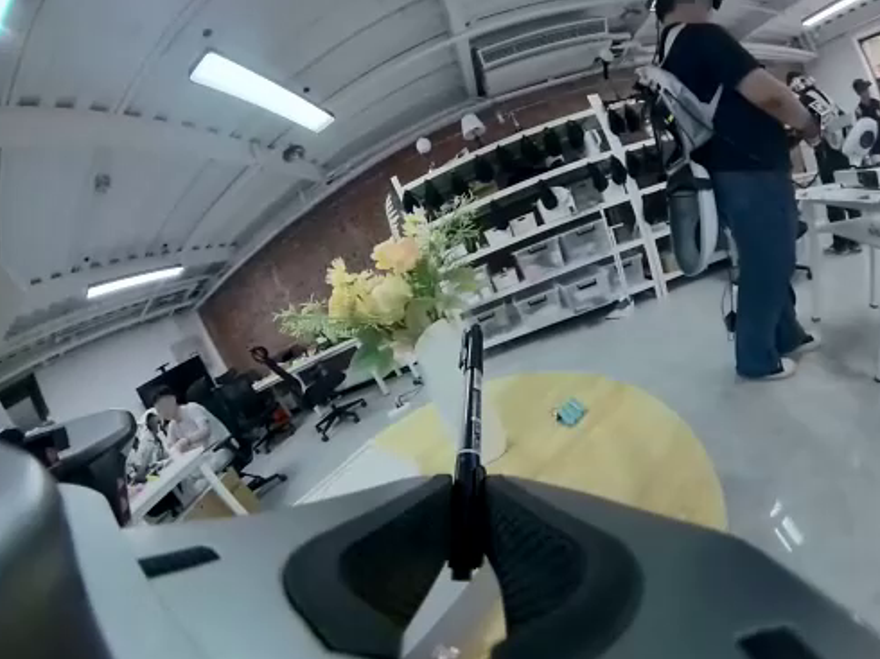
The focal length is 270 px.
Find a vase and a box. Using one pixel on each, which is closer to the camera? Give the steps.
Vase: at (439, 347), depth ≈ 30.3 cm
Box: at (539, 257), depth ≈ 230.9 cm
Comparison: 30.3 < 230.9
Closer: vase
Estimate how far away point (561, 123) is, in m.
1.884
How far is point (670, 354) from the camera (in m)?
1.485
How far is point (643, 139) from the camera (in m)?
1.872
